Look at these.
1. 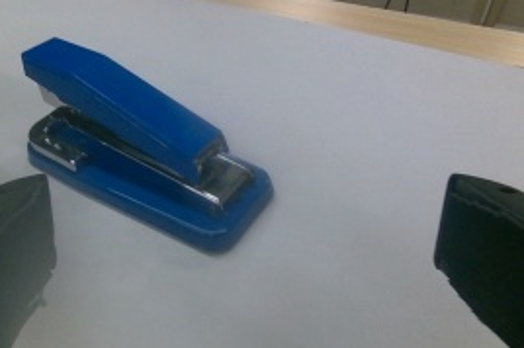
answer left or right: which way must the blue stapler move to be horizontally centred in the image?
Right
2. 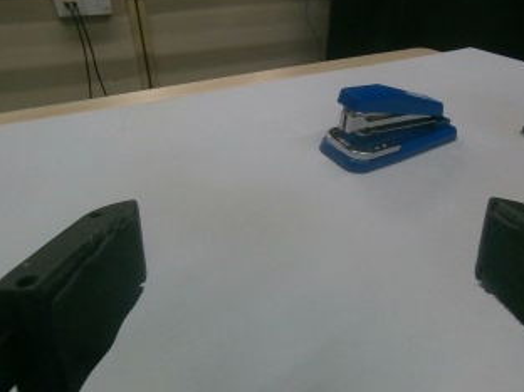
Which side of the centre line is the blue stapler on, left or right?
Right
